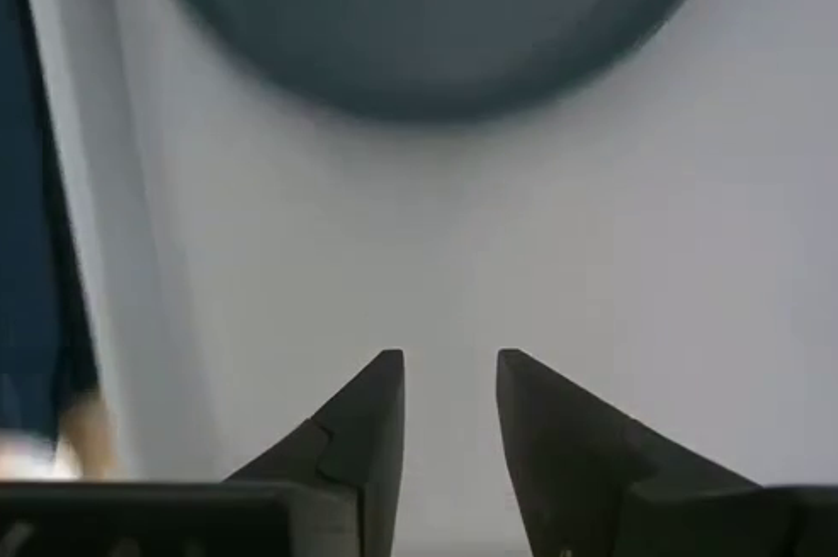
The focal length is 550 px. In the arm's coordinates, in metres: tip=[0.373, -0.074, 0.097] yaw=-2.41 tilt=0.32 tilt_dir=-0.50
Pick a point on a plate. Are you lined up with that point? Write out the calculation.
Plate: at (430, 16)
Going straight down, the gripper lands at: (455, 305)
Error right in the image ~ -0.010 m
Error up in the image ~ 0.104 m
Image right, in the arm's axes = (cos(yaw), sin(yaw)) = (cos(-2.41), sin(-2.41)) = (-0.744, -0.668)
Image up, in the arm's axes = (-sin(yaw), cos(yaw)) = (0.668, -0.744)
Move = error right * image right + error up * image up = -0.010 * (-0.744, -0.668) + 0.104 * (0.668, -0.744) = (0.077, -0.071) m
Goal = tip + move = (0.373, -0.074) + (0.077, -0.071) = (0.450, -0.145) m
Distance to move = sqrt(0.077**2 + (-0.071)**2) = 0.105 m
Lined up (within 0.02 m)? 0.105 >= 0.02, so no
